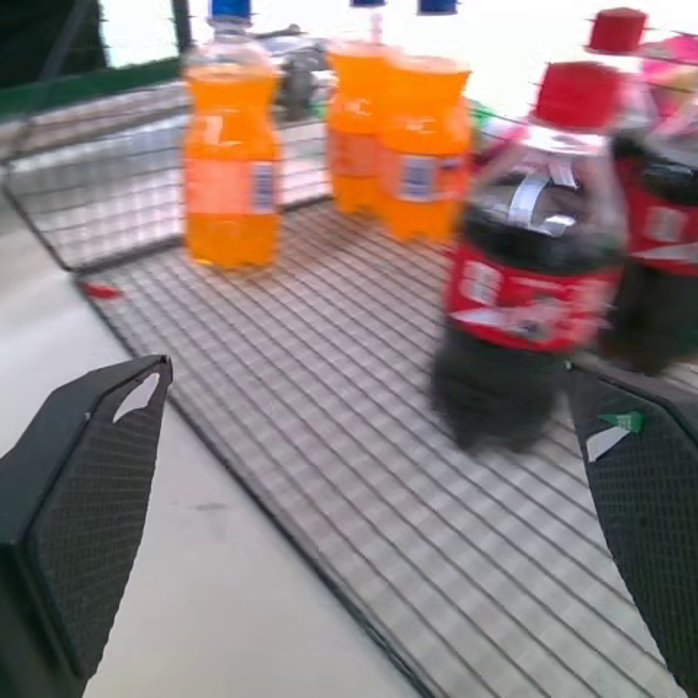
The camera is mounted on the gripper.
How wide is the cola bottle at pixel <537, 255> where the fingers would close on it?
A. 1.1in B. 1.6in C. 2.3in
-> C
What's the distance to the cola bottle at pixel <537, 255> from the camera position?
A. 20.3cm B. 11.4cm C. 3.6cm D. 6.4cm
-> A
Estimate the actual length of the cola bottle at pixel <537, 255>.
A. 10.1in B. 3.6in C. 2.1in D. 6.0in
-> D
